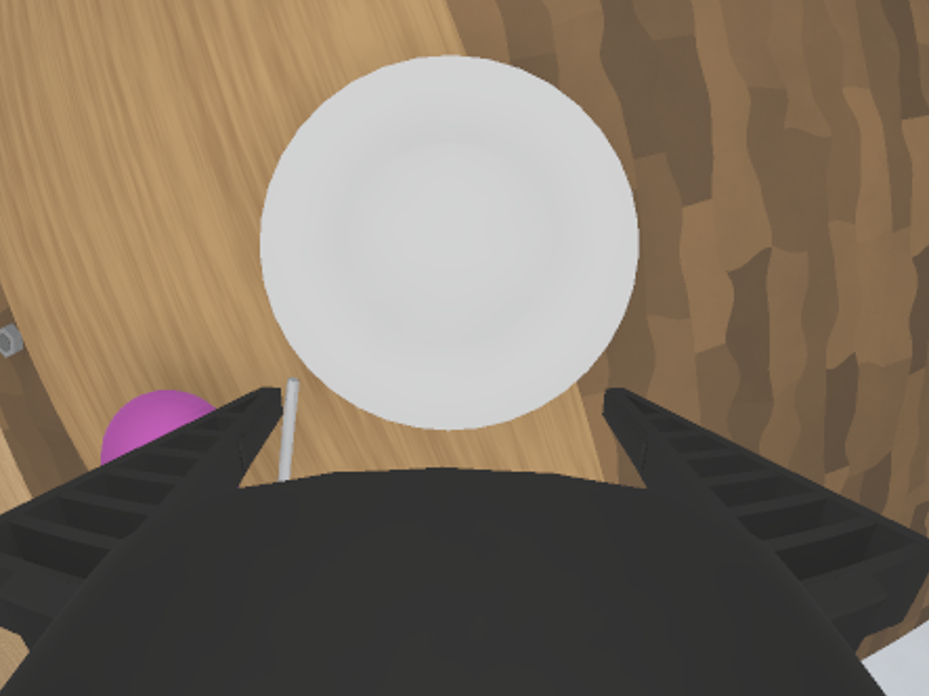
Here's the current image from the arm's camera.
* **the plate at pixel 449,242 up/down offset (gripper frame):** 23 millimeters up
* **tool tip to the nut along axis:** 114 millimeters
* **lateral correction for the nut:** left
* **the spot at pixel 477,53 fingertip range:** 155 millimeters
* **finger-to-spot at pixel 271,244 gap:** 123 millimeters
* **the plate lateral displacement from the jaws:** 3 millimeters to the right
